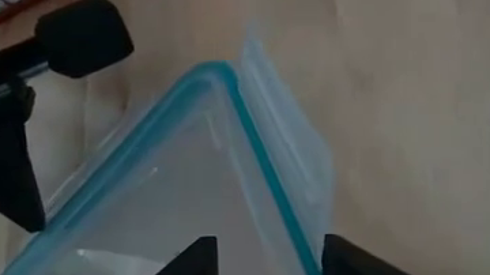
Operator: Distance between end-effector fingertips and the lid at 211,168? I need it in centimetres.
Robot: 10.8
